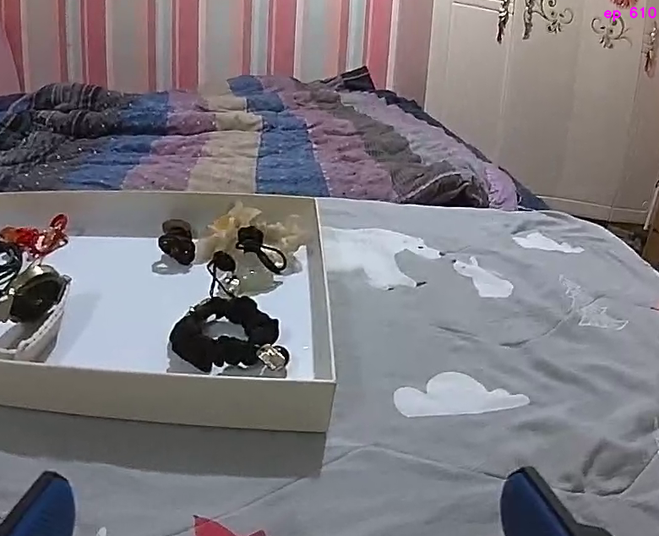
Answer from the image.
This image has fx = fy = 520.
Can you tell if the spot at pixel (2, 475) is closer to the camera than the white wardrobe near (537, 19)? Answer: yes
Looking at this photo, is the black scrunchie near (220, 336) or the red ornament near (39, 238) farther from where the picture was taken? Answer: the red ornament
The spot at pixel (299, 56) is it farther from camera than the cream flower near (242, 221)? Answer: yes
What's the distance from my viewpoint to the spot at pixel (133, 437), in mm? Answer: 233 millimeters
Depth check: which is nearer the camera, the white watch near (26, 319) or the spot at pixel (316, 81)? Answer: the white watch near (26, 319)
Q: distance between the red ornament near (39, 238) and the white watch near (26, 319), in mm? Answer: 152 millimeters
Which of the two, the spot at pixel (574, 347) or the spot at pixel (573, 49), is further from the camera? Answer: the spot at pixel (573, 49)
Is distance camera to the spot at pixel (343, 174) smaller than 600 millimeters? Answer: no
